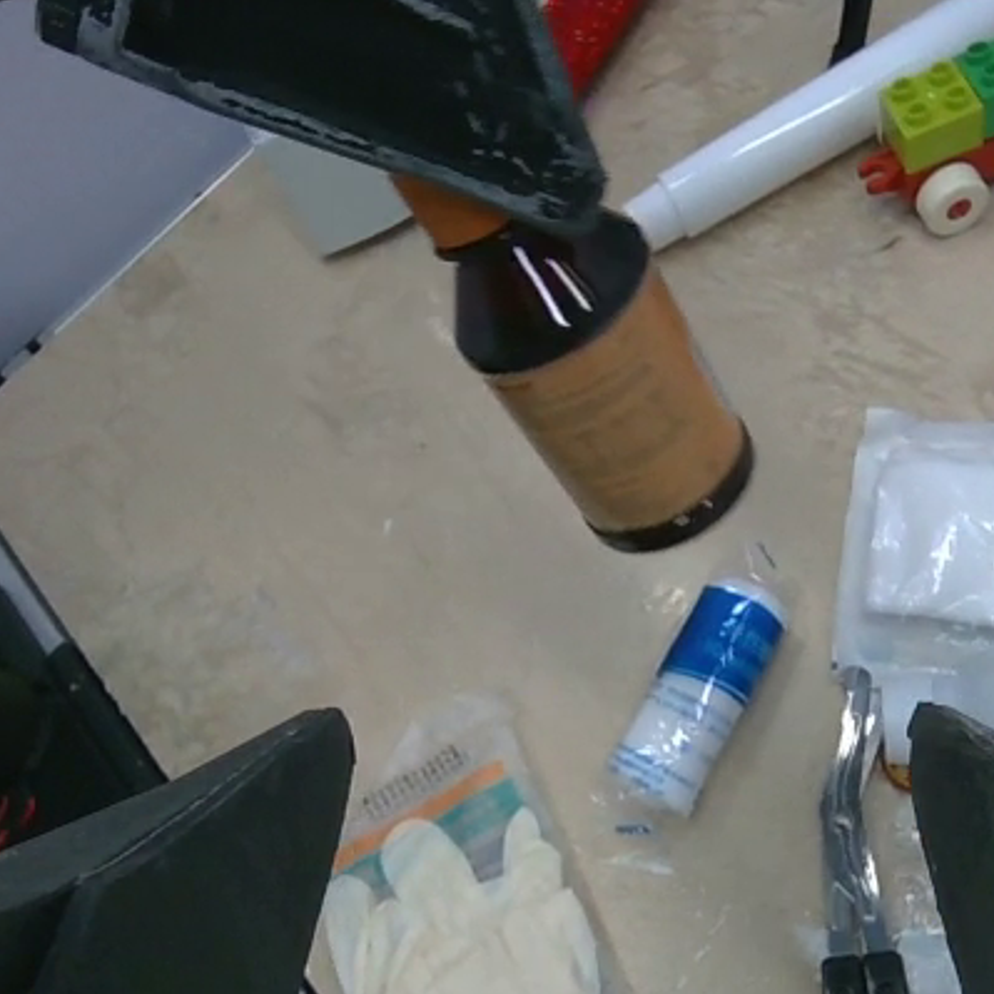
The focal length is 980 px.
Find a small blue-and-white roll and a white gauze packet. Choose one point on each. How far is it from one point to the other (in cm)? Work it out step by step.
Small blue-and-white roll: at (701, 693), depth ≈ 33.1 cm
White gauze packet: at (985, 531), depth ≈ 33.6 cm
Difference across the image ≈ 11.2 cm
Depth difference = 33.6 - 33.1 = 0.5 cm
Total distance = sqrt(difference across the image^2 + depth difference^2) = sqrt(11.2^2 + 0.5^2) = 11.2 cm
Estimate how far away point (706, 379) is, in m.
0.21
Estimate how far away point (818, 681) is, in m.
0.35
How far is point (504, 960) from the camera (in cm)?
33.3
